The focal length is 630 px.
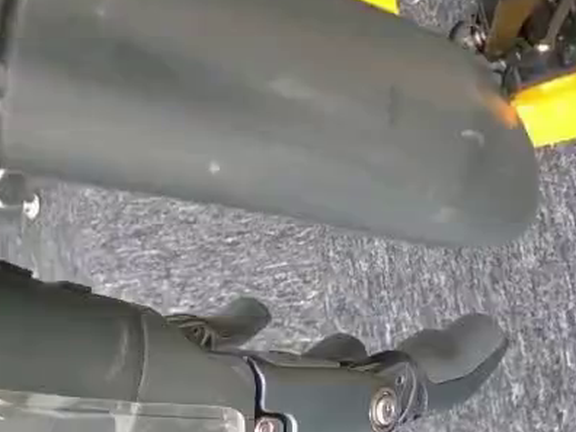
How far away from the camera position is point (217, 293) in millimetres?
813

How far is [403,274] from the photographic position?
642mm

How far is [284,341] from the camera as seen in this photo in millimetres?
743

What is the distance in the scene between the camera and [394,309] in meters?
0.649

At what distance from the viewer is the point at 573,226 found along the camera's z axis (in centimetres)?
53.2

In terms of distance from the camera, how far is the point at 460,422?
602 millimetres

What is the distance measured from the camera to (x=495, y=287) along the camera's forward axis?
1.897 ft

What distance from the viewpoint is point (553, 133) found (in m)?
0.542

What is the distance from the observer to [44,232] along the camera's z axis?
1071 mm
